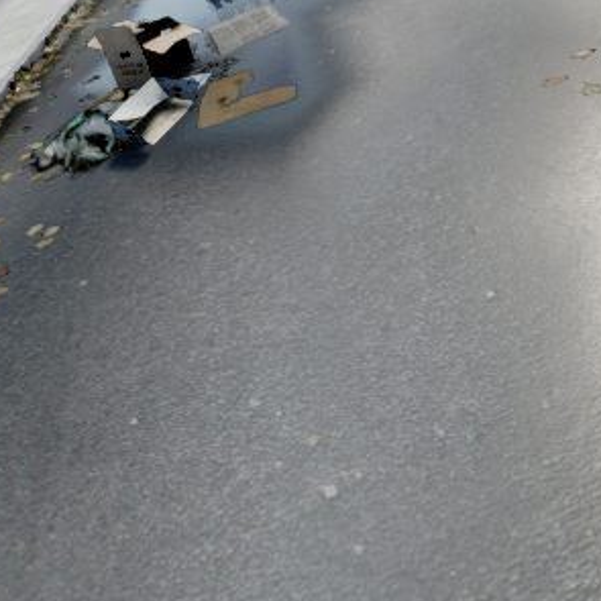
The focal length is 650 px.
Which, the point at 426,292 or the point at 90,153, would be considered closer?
the point at 426,292

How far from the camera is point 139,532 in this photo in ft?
10.3

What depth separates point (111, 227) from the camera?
5.06m

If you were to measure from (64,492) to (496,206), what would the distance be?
266 cm

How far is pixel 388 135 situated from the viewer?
179 inches

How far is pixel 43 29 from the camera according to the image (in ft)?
31.9

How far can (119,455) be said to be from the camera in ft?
11.4

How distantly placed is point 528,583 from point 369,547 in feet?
1.91

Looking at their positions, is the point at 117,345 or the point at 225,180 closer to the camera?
the point at 117,345

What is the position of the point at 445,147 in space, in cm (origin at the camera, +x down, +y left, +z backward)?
(-103, -97, -421)

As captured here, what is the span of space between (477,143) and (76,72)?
6.03m

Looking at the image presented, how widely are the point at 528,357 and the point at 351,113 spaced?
8.93 ft

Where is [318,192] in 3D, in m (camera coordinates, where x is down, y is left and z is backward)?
(-0.75, -0.13, -4.38)

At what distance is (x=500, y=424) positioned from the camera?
110 inches

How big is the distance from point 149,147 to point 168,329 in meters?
2.46

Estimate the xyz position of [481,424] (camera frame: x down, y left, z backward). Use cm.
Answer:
(48, -75, -283)

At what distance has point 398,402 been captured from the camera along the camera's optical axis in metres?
3.05

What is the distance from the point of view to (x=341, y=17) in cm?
644

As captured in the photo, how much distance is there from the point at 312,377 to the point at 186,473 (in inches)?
27.9

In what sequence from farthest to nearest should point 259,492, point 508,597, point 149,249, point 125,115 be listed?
1. point 125,115
2. point 149,249
3. point 259,492
4. point 508,597

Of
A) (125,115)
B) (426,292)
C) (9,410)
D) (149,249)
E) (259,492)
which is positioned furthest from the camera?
(125,115)

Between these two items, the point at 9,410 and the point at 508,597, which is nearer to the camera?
the point at 508,597

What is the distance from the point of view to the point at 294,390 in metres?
3.33
